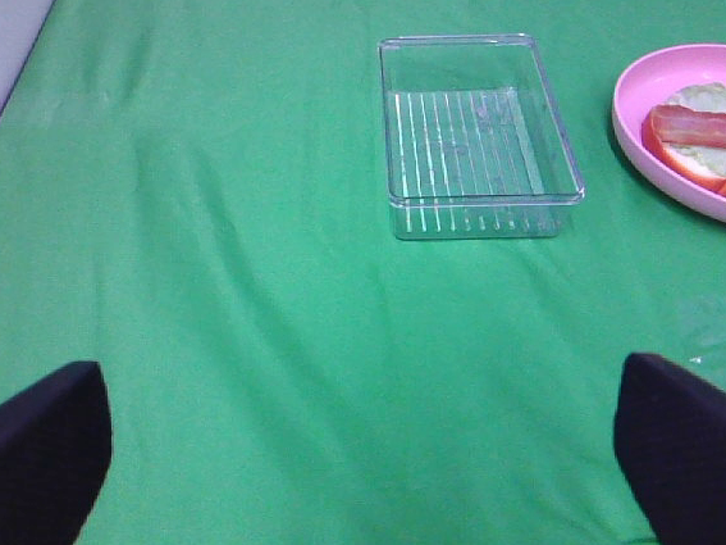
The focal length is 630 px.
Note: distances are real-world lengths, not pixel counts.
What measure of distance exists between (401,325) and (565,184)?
15.8cm

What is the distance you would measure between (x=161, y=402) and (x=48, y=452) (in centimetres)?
30.1

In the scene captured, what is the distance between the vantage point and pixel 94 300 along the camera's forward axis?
431mm

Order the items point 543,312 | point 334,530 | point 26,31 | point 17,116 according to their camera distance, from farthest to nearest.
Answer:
point 26,31 → point 17,116 → point 543,312 → point 334,530

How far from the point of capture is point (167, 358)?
0.41m

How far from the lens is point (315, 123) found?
0.54 meters

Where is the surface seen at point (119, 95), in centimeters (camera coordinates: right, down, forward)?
(-21.7, -15.8, 55.8)

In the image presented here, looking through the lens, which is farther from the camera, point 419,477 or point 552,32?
point 552,32

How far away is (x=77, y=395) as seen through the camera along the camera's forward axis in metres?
0.11

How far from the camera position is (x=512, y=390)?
393 millimetres

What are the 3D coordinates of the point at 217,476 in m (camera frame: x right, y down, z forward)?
(-0.082, 0.113, 0.363)

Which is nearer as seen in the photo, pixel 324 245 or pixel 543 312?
pixel 543 312

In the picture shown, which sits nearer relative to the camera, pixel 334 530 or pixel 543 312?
pixel 334 530

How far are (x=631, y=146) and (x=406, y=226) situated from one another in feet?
0.61

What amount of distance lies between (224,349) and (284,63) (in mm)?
306

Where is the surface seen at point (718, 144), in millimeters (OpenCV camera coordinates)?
(271, -98, 482)

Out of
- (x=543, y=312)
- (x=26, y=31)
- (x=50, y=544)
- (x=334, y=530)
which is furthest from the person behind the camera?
(x=26, y=31)

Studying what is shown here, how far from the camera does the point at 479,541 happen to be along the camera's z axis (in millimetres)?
343

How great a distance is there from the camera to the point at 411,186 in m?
0.49

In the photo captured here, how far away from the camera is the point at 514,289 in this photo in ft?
1.44

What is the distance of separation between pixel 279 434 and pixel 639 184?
33.5cm

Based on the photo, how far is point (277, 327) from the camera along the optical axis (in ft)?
1.37

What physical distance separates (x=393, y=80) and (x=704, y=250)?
0.29 meters
